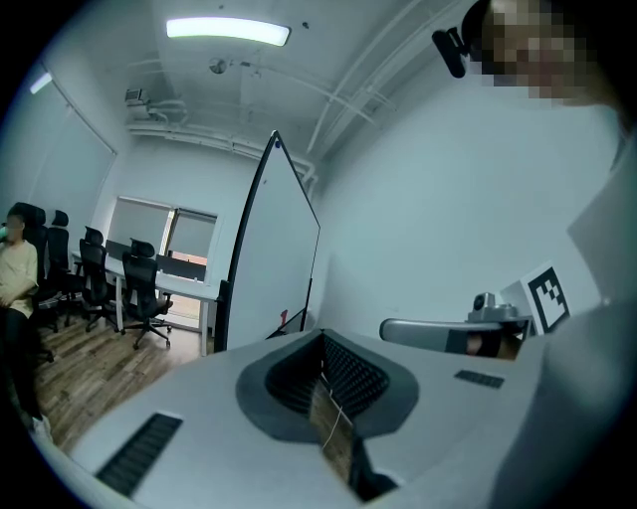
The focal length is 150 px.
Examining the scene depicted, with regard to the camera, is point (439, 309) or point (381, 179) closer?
point (439, 309)

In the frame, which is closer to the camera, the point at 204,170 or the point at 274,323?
the point at 274,323

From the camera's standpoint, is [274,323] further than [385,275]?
No

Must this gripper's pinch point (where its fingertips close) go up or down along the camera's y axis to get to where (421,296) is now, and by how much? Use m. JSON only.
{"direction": "down", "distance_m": 0.197}

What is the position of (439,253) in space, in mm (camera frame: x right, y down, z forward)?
(689, -10, 730)

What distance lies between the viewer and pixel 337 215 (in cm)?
182.3

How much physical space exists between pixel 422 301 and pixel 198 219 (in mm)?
2825

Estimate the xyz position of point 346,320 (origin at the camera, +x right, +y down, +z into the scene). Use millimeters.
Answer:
(252, 609, 1306)

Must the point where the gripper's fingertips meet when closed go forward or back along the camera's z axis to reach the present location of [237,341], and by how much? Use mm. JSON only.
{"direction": "forward", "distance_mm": 332}

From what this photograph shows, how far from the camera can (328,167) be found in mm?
2400

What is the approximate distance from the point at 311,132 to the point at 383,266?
263.0 centimetres

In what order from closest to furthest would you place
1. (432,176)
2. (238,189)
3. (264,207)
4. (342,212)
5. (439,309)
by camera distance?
(264,207)
(439,309)
(432,176)
(342,212)
(238,189)

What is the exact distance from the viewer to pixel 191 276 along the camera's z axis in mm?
1667

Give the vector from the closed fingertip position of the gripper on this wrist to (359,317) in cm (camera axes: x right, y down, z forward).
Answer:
(32.8, 47.3, 106.6)

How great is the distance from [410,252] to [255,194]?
945 mm

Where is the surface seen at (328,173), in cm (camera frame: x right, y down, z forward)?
(16.0, -138.0, 235.8)

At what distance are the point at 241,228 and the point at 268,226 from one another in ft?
0.518

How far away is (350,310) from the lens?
1.291 m

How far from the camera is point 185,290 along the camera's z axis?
49.91 inches

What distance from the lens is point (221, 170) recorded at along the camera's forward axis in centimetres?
191.6

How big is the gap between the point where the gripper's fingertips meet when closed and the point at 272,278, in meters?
0.616

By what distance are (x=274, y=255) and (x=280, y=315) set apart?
0.400 m

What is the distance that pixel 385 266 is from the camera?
1.066m

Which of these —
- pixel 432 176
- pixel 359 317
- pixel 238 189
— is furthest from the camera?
pixel 238 189

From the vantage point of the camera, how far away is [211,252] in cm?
185.4

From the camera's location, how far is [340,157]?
2.077 meters

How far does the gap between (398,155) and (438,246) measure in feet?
2.954
